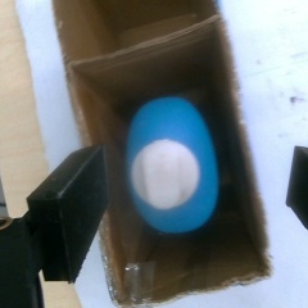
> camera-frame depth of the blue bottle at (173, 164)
12.7cm
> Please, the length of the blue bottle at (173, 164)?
8.0cm
